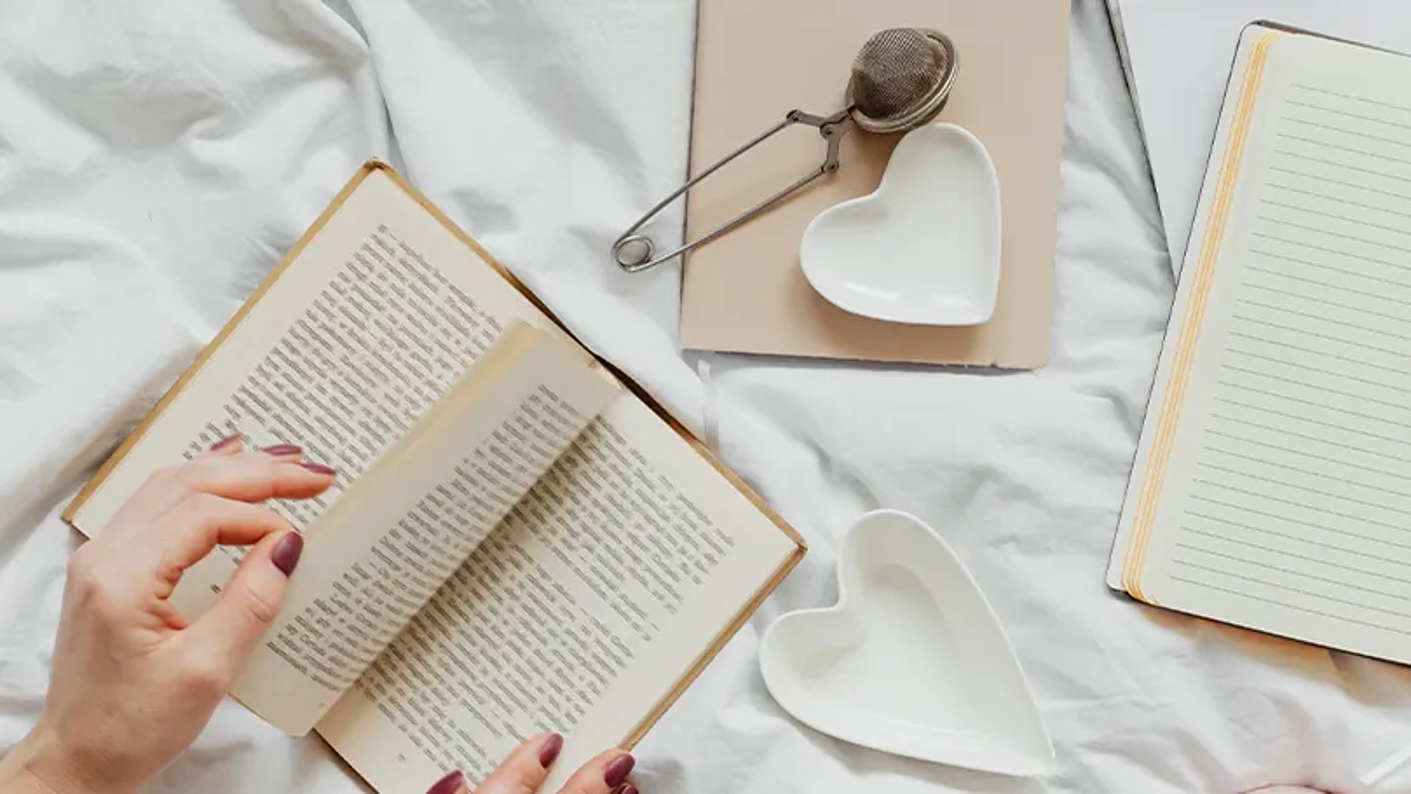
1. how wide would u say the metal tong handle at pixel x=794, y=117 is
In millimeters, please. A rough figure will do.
24 mm
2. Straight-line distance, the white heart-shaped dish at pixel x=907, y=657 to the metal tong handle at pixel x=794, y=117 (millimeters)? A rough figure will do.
207 mm
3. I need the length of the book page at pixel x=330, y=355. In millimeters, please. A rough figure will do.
172 mm
